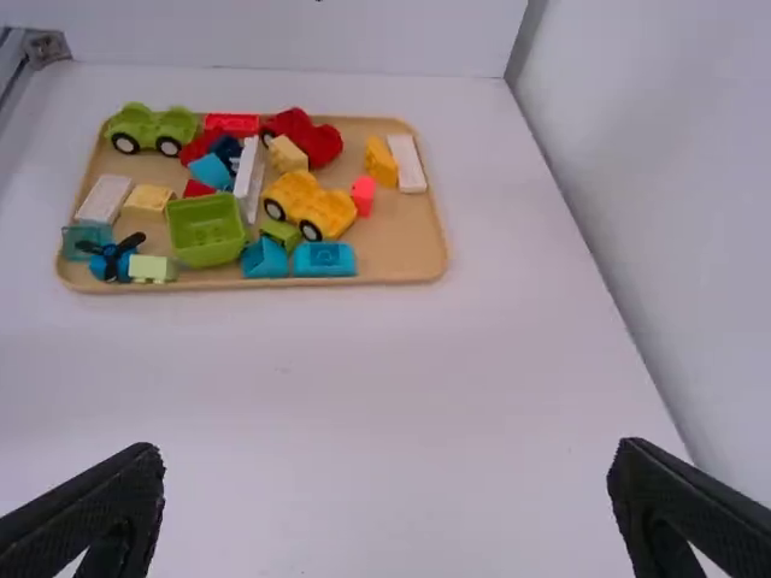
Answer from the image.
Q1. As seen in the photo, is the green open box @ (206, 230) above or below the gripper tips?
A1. In the photo, the green open box @ (206, 230) is above the gripper tips.

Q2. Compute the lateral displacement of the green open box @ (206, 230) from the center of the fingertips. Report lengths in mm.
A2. Lining my fingers up with the green open box @ (206, 230) takes a sideways move of 181 mm to the left.

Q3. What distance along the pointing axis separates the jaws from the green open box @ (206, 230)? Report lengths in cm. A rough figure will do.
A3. The approach depth from the fingertips to the green open box @ (206, 230) is about 38 cm.

